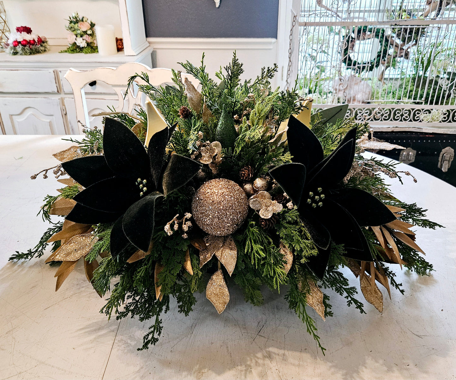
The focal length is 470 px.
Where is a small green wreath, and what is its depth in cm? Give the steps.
Pixel: (358, 38)
Edge pixels: (343, 63), (384, 35)
Size in pixels = √((384 − 343)² + (63 − 35)²) = 50 px
True size ≈ 23.7 cm
Distance from the camera = focal length × true size ÷ size in pixels = 470 × 23.7 ÷ 50 = 222.8 cm
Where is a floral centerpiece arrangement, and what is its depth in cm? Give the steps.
Pixel: (227, 201)
Edge pixels: (45, 198), (425, 210)
Size in pixels = √((425 − 45)² + (210 − 198)²) = 380 px
True size ≈ 63.1 cm
Distance from the camera = focal length × true size ÷ size in pixels = 470 × 63.1 ÷ 380 = 78.0 cm
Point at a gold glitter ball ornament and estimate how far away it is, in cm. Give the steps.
Pixel: (220, 206)
Edge pixels: (210, 234), (229, 180)
Size in pixels = √((229 − 210)² + (234 − 180)²) = 57 px
True size ≈ 9.3 cm
Distance from the camera = focal length × true size ÷ size in pixels = 470 × 9.3 ÷ 57 = 76.7 cm
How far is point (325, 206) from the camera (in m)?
0.78
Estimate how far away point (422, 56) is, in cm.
222.5
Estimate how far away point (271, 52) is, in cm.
235.7
